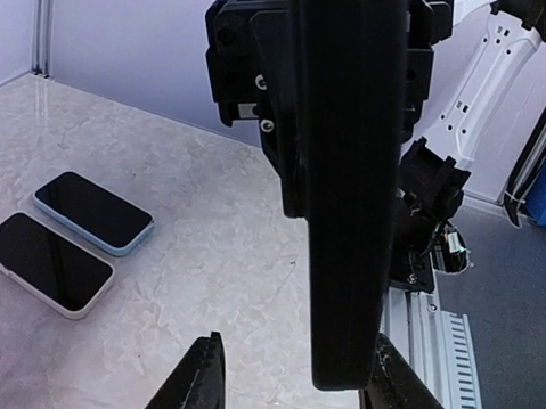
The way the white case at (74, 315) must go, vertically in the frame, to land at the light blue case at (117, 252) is up.
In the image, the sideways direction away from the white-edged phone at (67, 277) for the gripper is right.
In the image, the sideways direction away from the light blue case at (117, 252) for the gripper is right.
